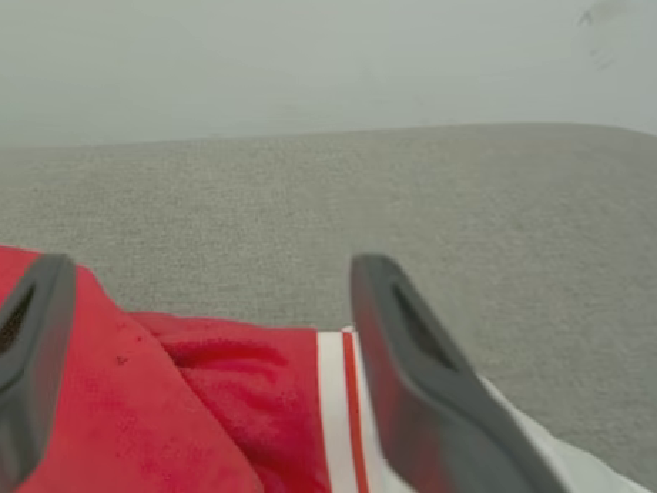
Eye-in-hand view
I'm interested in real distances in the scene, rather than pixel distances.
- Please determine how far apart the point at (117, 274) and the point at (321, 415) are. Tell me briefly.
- Just about 5.8 inches.
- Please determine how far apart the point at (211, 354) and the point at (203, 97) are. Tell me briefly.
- Just about 17.0 inches.
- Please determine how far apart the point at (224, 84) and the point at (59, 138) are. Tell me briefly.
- Just about 6.5 inches.
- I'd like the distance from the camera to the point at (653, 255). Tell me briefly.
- It's roughly 14.9 inches from the lens.
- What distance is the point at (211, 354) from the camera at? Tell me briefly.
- Somewhere near 9.5 inches.
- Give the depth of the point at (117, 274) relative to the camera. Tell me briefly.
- Its depth is about 12.9 inches.
